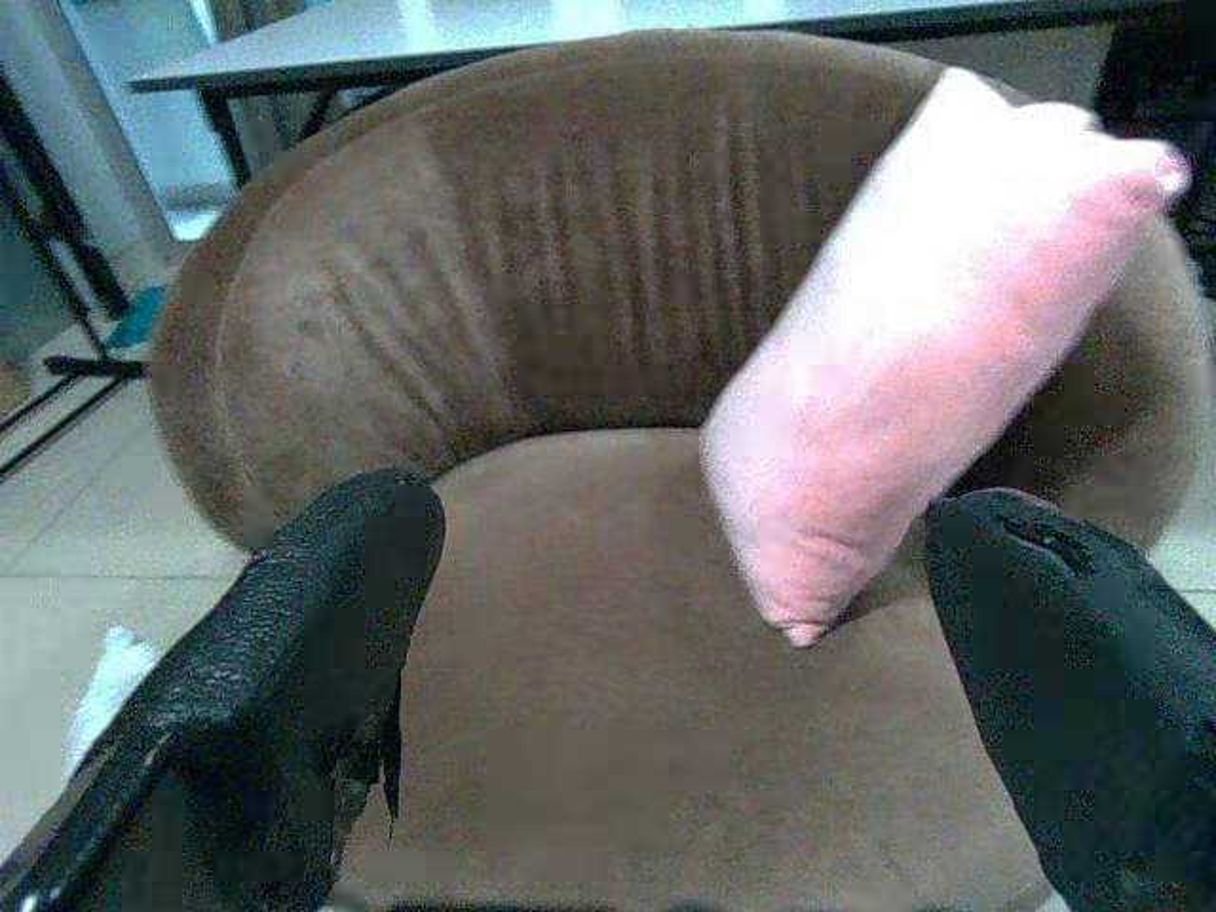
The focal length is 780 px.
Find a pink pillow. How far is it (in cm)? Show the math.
Position in the image: (930, 361)
Endpoints: (747, 586), (1076, 109)
Span in the image = sqrt((1076 - 747)**2 + (586 - 109)**2) = 579 px
Physical span ~ 37.9 cm
Depth = focal length * physical span / span in the image = 780 * 37.9 / 579 = 51.1 cm
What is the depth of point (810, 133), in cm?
72.2
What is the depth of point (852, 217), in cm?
59.7
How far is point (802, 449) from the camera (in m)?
0.55
